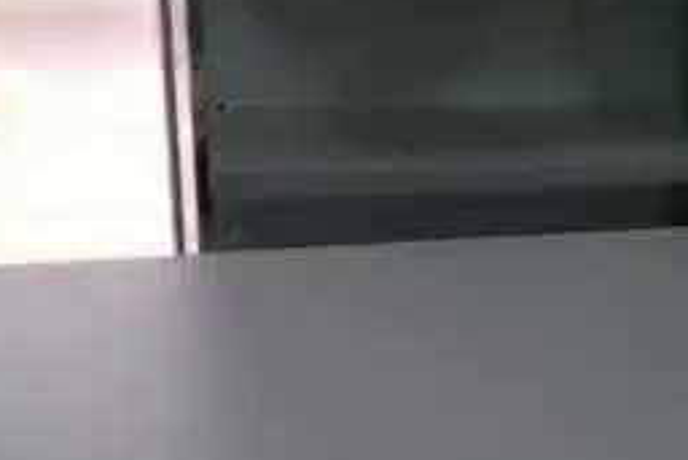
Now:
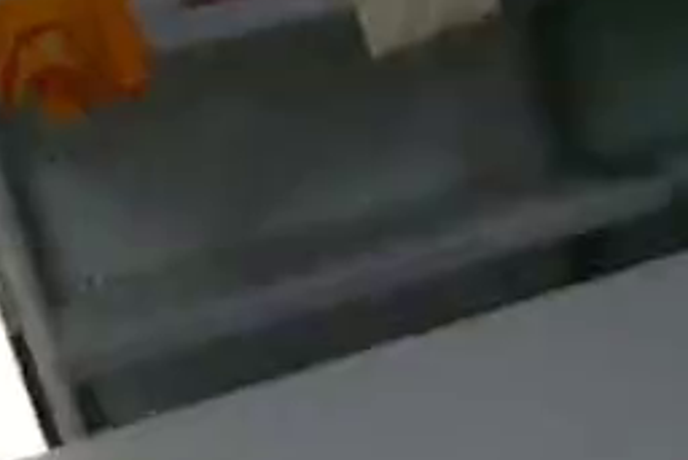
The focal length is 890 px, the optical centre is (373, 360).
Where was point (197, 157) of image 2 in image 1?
[354, 9]
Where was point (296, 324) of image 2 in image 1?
[403, 202]
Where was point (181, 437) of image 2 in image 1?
[471, 266]
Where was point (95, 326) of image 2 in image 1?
[240, 151]
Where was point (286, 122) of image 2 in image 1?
out of view
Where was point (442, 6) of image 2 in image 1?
out of view
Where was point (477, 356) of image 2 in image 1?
out of view
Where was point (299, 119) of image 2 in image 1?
out of view
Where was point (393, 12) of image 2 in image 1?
out of view
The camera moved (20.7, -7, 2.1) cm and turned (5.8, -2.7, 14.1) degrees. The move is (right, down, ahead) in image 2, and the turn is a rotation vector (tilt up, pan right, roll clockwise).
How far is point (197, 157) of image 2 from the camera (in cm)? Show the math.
Same point in image 1: (354, 9)
Lens distortion: small
With the camera's turn undone = (354, 9) rotated by (-5.8, 2.7, -14.1) degrees = (324, 119)
Disparity in x = 324 - 197 = 127 px
Pixels from centre = 324 - 373 = -49 px
Depth = (focal length * move right - pixels from centre * move ahead) / disparity = (890 * 20.7 - (-49) * 2.1) / 127 = (18423 - (-102.9)) / 127 = 18525.9 / 127 = 145.9 cm
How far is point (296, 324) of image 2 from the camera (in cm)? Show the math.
Same point in image 1: (403, 202)
Lens distortion: small
With the camera's turn undone = (403, 202) rotated by (-5.8, 2.7, -14.1) degrees = (416, 285)
Disparity in x = 416 - 296 = 120 px
Pixels from centre = 416 - 373 = 43 px
Depth = (focal length * move right - pixels from centre * move ahead) / disparity = (890 * 20.7 - 43 * 2.1) / 120 = (18423 - 90.3) / 120 = 18332.7 / 120 = 152.8 cm
